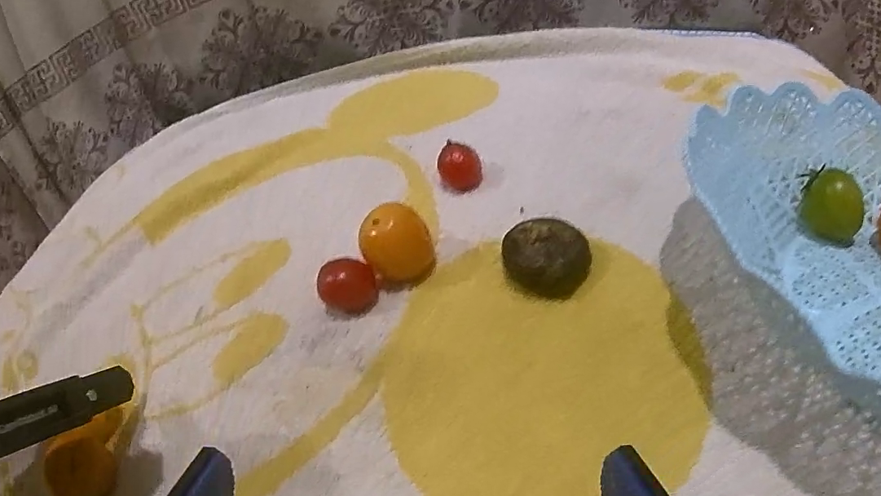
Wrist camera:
[INFO] width across the orange at pixel [398, 249] (centimeters): 3.3
[INFO] the dark brownish fruit grasp width (centimeters): 4.0
